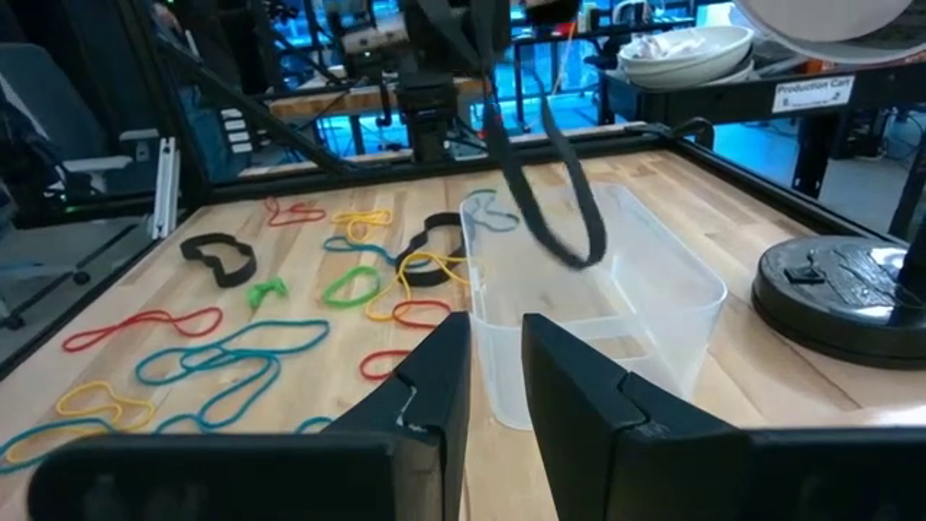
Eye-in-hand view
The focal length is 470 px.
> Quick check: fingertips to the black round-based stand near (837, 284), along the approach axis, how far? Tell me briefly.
About 20.0 centimetres, forward only.
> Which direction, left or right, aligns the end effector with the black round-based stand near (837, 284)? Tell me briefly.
That's right.
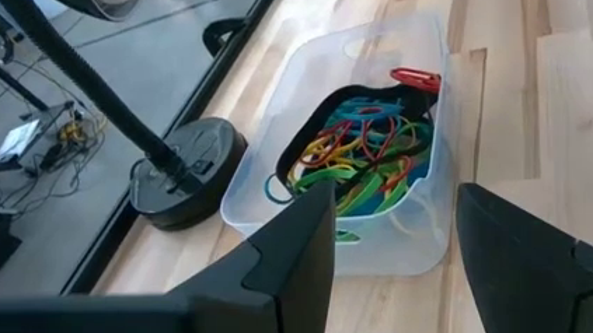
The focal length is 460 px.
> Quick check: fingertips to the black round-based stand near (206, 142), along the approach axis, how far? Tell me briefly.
About 33.5 centimetres, forward only.
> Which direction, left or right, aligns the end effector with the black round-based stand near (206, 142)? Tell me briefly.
That's left.
